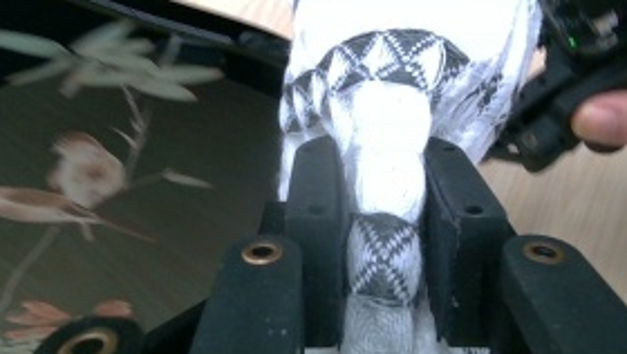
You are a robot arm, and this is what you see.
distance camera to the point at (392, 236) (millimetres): 79
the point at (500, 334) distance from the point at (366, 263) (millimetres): 22
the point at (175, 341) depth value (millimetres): 66
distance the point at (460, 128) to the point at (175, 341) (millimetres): 68
